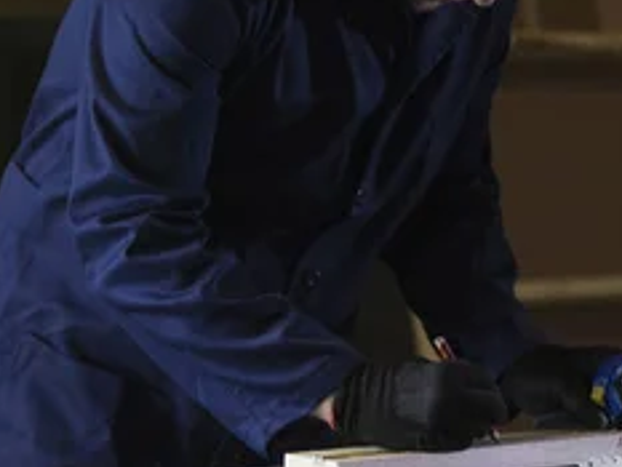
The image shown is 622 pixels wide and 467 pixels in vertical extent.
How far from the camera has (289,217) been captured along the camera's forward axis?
3021mm

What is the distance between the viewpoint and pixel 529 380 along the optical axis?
3.13 m

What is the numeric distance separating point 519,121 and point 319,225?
161cm

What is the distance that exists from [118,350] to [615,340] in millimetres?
1855

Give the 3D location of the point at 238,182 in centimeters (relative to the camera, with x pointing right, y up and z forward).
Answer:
(-8, 6, 298)

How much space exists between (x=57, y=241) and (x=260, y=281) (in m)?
0.24

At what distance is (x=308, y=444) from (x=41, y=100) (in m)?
0.52

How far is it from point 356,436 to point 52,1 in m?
1.88

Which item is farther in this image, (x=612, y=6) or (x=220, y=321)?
(x=612, y=6)

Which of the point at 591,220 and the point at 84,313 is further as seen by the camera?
the point at 591,220

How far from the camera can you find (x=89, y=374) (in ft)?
9.82

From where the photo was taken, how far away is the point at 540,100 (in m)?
4.65

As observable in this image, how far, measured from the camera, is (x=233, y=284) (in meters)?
2.79

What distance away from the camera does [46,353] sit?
3.00 m

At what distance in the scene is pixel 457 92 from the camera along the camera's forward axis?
10.2ft

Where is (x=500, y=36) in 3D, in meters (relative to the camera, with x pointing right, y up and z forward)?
(0.24, 0.25, 3.18)

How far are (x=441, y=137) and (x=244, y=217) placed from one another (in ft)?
0.95

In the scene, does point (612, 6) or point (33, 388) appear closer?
point (33, 388)

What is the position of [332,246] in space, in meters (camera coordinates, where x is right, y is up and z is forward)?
(0.03, -0.02, 3.07)

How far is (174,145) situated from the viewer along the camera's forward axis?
276 centimetres

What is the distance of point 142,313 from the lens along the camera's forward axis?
279 centimetres
